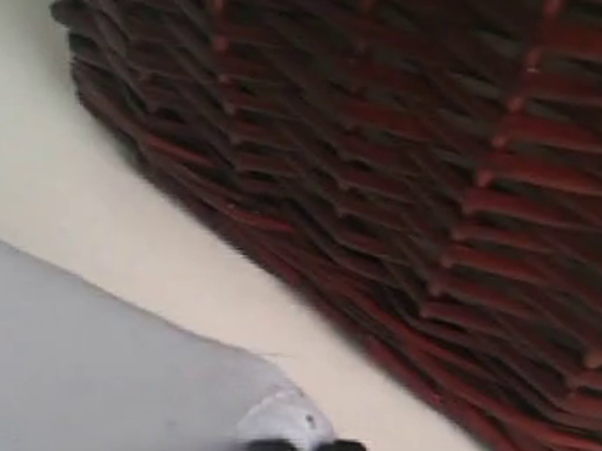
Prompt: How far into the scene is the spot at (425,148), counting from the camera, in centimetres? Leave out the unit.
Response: 20.5

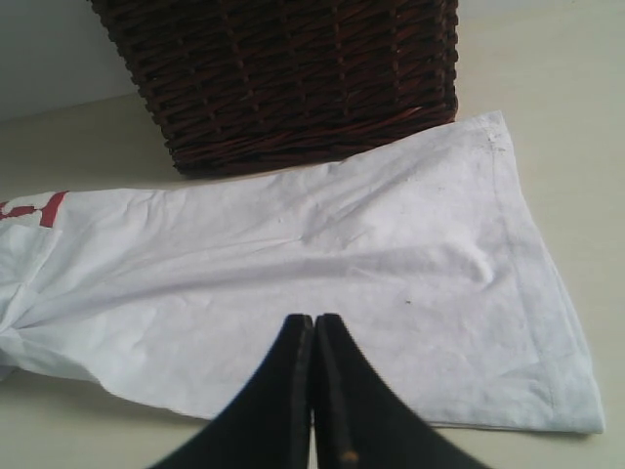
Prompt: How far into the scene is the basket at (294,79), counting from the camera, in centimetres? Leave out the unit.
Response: 40.9

